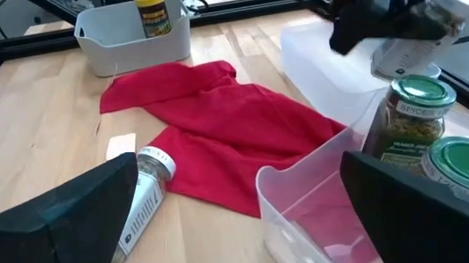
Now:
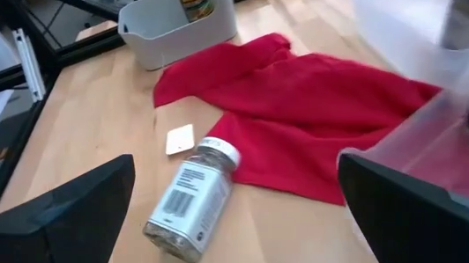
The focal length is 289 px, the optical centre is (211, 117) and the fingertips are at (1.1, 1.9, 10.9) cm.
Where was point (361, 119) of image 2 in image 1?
[283, 144]
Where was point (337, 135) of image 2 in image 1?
[262, 157]
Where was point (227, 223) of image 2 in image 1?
[155, 228]
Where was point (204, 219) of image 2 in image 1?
[135, 222]
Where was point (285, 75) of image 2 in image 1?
[226, 99]
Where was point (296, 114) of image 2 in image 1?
[231, 135]
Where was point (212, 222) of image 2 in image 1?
[142, 226]
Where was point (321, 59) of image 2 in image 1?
[258, 89]
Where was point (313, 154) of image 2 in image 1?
[240, 171]
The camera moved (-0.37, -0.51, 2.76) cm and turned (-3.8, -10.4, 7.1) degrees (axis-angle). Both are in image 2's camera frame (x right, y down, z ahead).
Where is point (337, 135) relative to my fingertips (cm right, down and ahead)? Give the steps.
Match in image 1: (262, 157)
Lens distortion: small
Without the rotation = (262, 157) rotated by (3.8, 10.4, -7.1) degrees = (322, 129)
Shift in x = 322 - 337 = -15 px
Pixels from centre = 322 - 211 = 111 px
Depth = (focal length * move right - pixels from centre * move ahead) / shift = (289 * (-0.37) - 111 * 2.76) / (-15) = (-106.93 - 306.36) / (-15) = -413.29 / (-15) = 27.6 cm
Right of the camera = (x - centre x) * depth / focal length = (337 - 211) * 27.6 / 289 = 12.0 cm
Down from the camera = (y - centre y) * depth / focal length = (135 - 117) * 27.6 / 289 = 1.7 cm
Offset = (right, down, depth) - fingertips = (12.0, 1.7, 27.6) - (1.1, 1.9, 10.9) = (10.9, -0.2, 16.7) cm
If I closed now, would that point be between the fingertips? no
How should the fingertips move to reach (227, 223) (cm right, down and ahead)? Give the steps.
Match in image 1: (155, 228)
Lens distortion: small
Without the rotation = (155, 228) rotated by (3.8, 10.4, -7.1) degrees = (221, 208)
Shift in y = 208 - 223 = -15 px
Pixels from centre = 208 - 117 = 91 px
Depth = (focal length * move down - pixels from centre * move ahead) / shift = (289 * (-0.51) - 91 * 2.76) / (-15) = (-147.39 - 251.16) / (-15) = -398.55 / (-15) = 26.6 cm
Right of the camera = (x - centre x) * depth / focal length = (227 - 211) * 26.6 / 289 = 1.5 cm
Down from the camera = (y - centre y) * depth / focal length = (223 - 117) * 26.6 / 289 = 9.8 cm
Offset = (right, down, depth) - fingertips = (1.5, 9.8, 26.6) - (1.1, 1.9, 10.9) = (0.4, 7.9, 15.7) cm
If I closed now, would that point be between the fingertips? no
